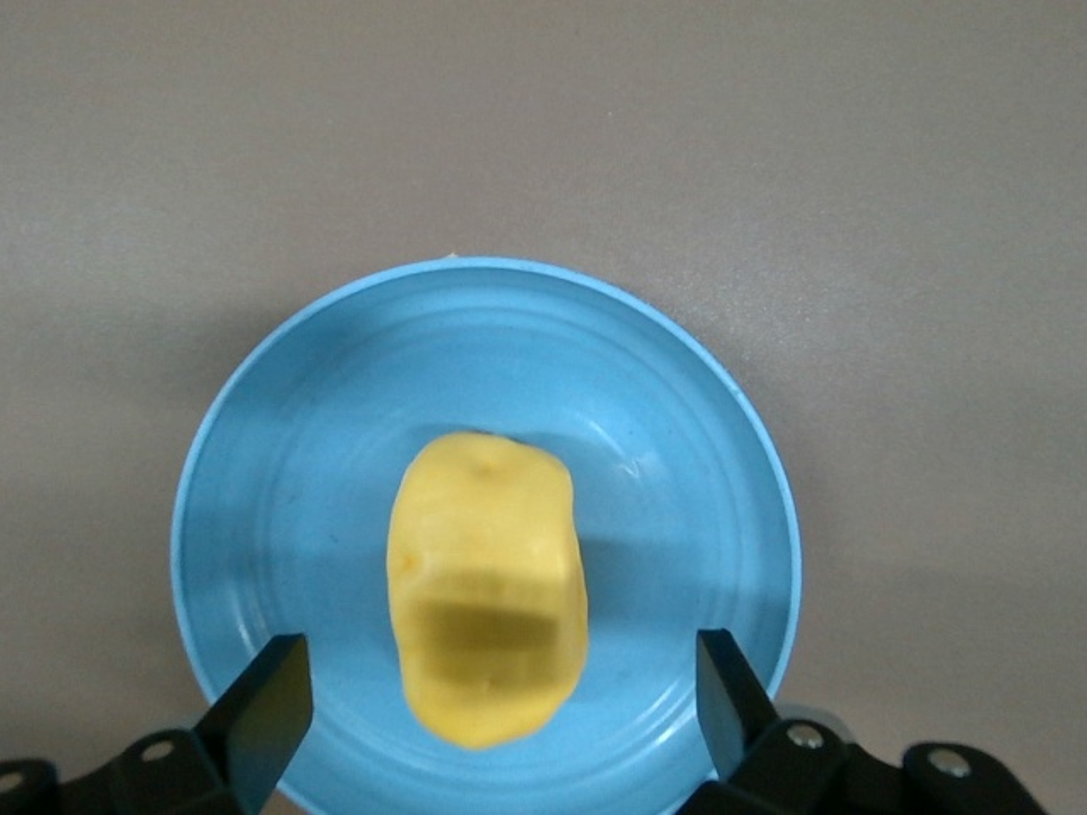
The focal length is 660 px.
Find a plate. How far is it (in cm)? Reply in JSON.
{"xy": [530, 352], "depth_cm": 21.0}
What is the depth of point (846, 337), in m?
0.21
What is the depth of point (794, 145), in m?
0.21
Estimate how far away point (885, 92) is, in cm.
20.5
